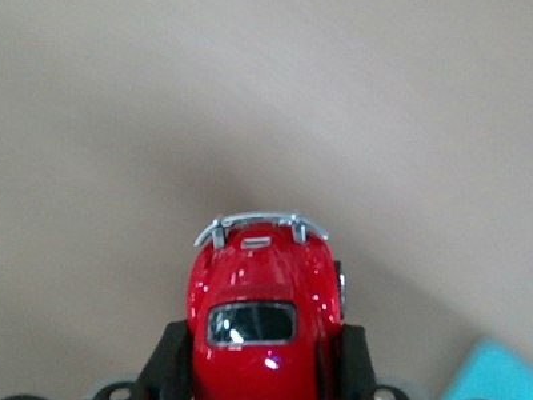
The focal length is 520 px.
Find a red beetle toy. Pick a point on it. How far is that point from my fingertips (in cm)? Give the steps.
Where the fingertips would meet: at (269, 355), depth ≈ 16.4 cm
Red beetle toy: at (265, 288), depth ≈ 13.4 cm
Forward = object depth - fingertip depth = 13.4 - 16.4 = -3.0 cm
Right of the fingertips ≈ 0.1 cm
Down from the fingertips ≈ -2.8 cm
Distance = sqrt(forward^2 + right^2 + down^2) = sqrt((-3.0)^2 + 0.1^2 + (-2.8)^2) = 4.1 cm
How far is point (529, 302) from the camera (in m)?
0.353
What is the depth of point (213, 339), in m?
0.129
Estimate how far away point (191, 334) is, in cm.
15.3
